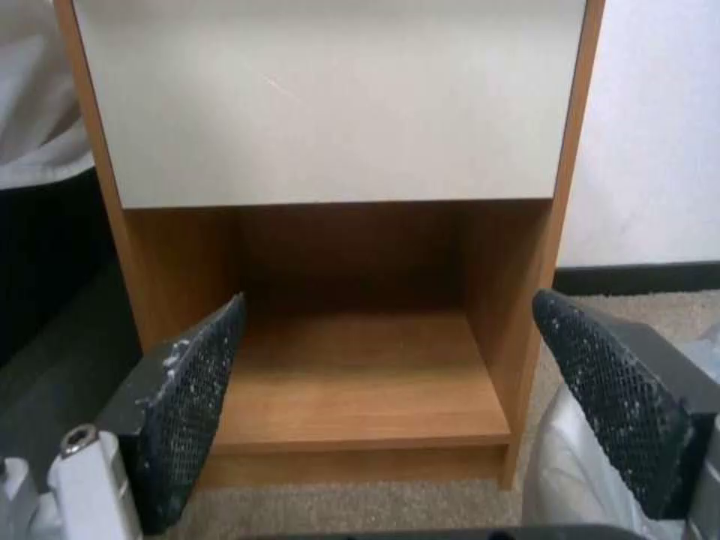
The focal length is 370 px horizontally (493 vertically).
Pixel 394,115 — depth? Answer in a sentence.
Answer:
It's about 287 mm away.
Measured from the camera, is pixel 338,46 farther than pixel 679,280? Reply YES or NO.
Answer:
NO
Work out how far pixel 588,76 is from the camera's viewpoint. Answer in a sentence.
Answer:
The camera is 280 mm from pixel 588,76.
